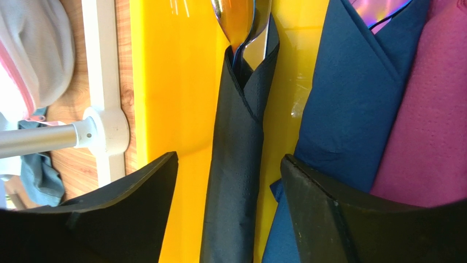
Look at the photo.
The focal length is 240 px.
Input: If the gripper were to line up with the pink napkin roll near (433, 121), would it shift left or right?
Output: right
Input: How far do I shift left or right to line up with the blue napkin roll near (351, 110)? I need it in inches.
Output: right 2
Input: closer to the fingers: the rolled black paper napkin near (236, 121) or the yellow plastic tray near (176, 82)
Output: rolled black paper napkin
